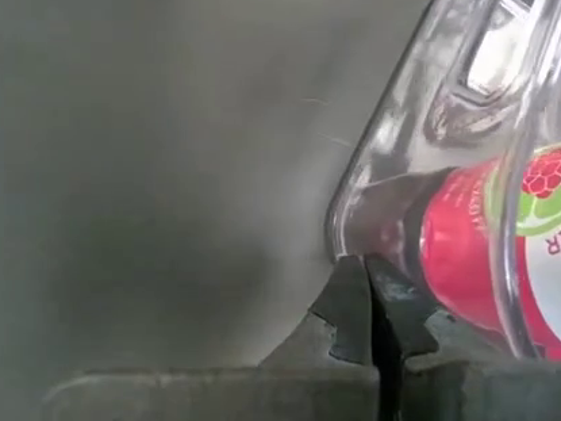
The spot at column 348, row 150 has a depth from the camera of 17.0 centimetres.
The Euclidean distance from the spot at column 411, row 298 to the spot at column 102, row 144 measures 11.3 centimetres.
The range from the camera to the spot at column 135, row 211 is 15.0 centimetres.
In this image, the depth of the spot at column 52, row 90 is roughly 14.4 centimetres.
The Euclidean distance from the spot at column 560, row 152 to the spot at column 348, row 150 measures 7.3 centimetres.
